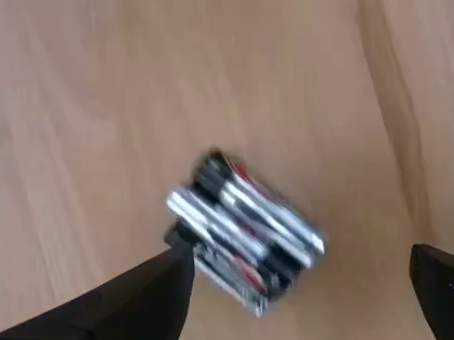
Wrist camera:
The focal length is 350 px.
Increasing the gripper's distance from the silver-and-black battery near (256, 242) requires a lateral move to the right.
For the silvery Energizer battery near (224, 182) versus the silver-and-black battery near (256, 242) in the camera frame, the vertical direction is up.
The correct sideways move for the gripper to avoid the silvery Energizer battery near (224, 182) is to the right.
